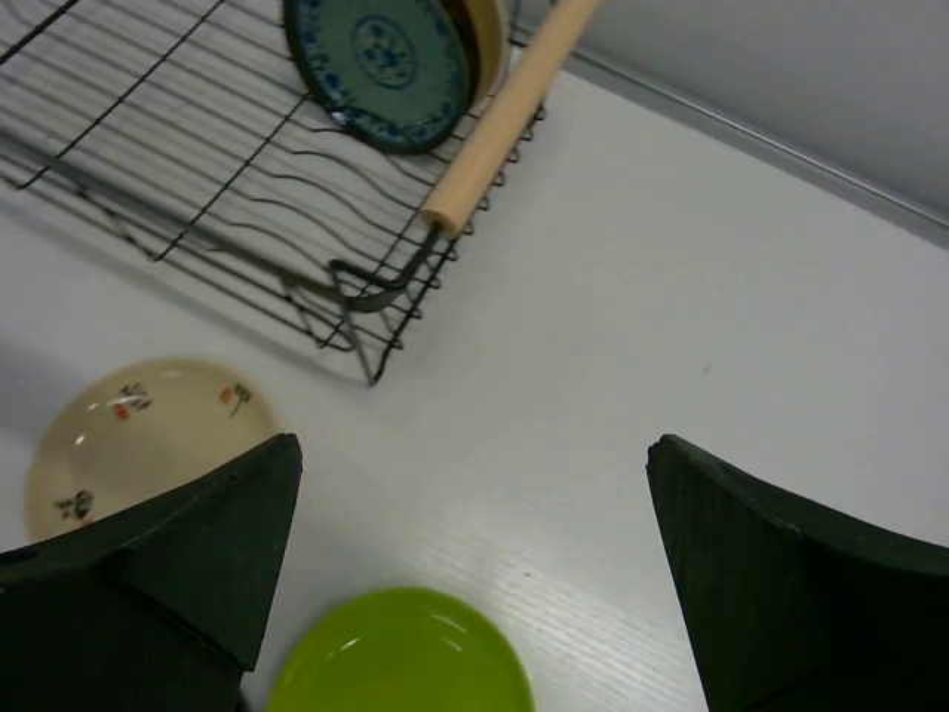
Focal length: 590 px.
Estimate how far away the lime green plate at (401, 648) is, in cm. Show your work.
Actual size ~ 12.7 cm
Edges: (294, 650), (513, 650)
Apparent size = 513 - 294 = 219 px
Distance = focal length * actual size / apparent size = 590 * 12.7 / 219 = 34.2 cm
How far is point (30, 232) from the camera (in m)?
0.424
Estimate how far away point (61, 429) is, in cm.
36.8
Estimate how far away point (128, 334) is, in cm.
40.2
